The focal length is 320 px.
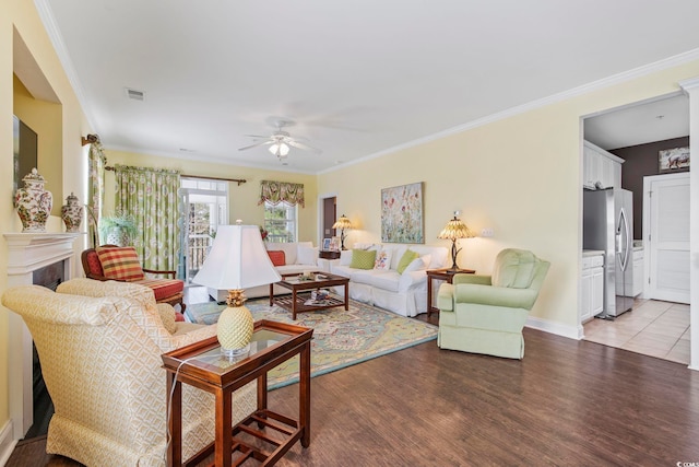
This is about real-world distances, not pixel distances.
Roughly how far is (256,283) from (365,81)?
8.07 ft

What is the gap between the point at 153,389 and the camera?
1.35m

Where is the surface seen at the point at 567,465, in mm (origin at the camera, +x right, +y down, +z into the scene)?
(1065, 1132, 1549)

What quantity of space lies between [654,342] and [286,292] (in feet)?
15.0

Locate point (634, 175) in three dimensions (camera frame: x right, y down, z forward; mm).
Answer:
(4760, -968, 5301)

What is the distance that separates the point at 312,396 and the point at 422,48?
9.09 ft

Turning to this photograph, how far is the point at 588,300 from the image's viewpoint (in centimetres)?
380

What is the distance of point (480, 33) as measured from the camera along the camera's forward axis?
7.75 ft

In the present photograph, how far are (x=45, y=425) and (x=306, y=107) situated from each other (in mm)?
3491

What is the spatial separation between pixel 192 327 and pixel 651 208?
267 inches

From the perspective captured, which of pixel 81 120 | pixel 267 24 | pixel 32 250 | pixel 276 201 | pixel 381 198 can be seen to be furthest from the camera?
pixel 276 201

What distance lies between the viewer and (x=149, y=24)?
2.29 meters

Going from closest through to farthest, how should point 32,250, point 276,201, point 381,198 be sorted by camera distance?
point 32,250
point 381,198
point 276,201

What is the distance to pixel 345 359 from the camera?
2.76 m

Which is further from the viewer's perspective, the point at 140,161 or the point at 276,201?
the point at 276,201

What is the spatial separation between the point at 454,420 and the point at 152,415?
1.62 m

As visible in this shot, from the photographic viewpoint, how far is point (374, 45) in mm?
2516

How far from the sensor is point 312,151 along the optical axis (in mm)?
5723

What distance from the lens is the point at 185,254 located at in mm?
6344

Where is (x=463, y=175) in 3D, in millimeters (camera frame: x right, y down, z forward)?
(1607, -815, 4461)

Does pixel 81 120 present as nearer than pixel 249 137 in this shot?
Yes

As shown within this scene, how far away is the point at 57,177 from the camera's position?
8.89 ft

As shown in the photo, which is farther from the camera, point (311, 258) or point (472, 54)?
point (311, 258)
